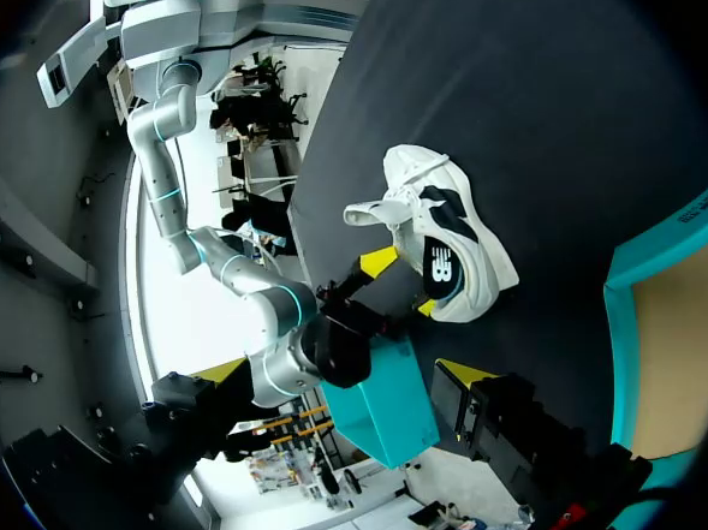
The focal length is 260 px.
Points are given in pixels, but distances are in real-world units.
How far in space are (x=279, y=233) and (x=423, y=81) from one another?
226.6 centimetres

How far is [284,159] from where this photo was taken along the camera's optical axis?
3940mm

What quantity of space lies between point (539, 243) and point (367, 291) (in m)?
0.462

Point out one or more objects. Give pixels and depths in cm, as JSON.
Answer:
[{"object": "shoe", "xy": [447, 231], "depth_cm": 28.1}]

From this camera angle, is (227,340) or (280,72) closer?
(227,340)

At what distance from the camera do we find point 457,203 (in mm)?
306

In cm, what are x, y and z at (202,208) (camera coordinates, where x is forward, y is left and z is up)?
(320.9, 222.4, 84.6)

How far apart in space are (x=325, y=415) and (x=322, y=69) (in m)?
4.126

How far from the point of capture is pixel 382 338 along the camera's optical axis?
49.4 centimetres

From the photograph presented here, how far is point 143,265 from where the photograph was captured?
8.537 ft

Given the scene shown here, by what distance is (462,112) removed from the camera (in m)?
0.291

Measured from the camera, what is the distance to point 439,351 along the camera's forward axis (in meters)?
0.440

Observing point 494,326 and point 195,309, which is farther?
point 195,309

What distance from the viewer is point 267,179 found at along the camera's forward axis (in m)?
3.179

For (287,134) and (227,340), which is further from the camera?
(287,134)

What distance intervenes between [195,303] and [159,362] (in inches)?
37.65

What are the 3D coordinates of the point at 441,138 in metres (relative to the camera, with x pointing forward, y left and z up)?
(0.340, -0.136, 0.193)

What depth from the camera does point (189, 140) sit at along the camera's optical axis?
342.2cm
